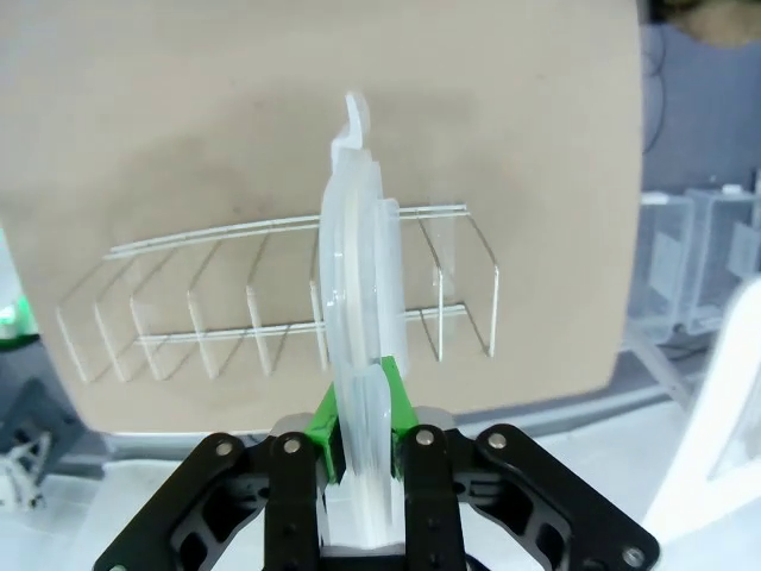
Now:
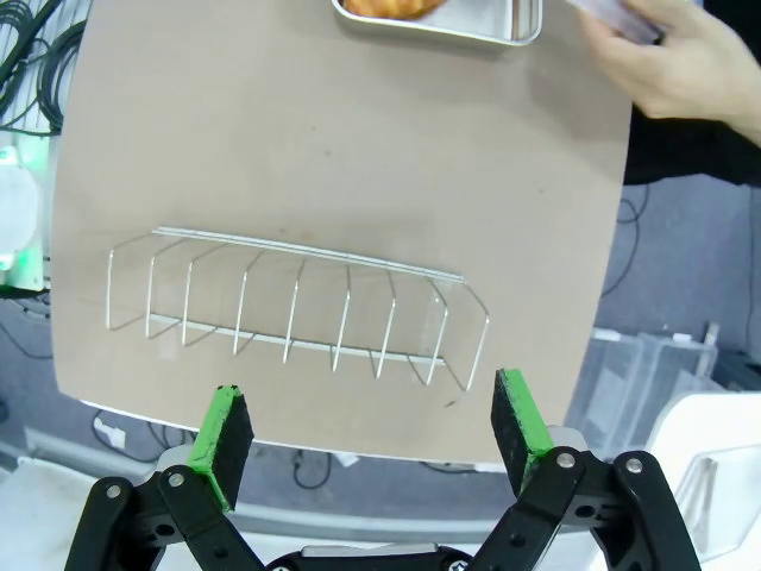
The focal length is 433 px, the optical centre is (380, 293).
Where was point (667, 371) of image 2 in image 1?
[722, 226]
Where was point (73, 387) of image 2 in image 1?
[98, 423]
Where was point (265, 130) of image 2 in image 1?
[180, 106]
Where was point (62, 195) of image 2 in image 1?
[16, 249]
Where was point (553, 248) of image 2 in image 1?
[569, 143]
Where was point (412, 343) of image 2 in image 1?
[425, 294]
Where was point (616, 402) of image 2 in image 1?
[676, 267]
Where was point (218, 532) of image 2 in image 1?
on the gripper
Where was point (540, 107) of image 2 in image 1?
out of view
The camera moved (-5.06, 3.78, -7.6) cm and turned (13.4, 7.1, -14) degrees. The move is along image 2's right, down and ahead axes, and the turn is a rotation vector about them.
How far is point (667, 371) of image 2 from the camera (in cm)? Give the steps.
Same point in image 1: (722, 226)
Lens distortion: too large to triangulate
Estimated depth ~ 145.0 cm
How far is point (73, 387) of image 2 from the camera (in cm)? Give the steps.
Same point in image 1: (98, 423)
Lens distortion: too large to triangulate
Estimated depth ~ 40.1 cm
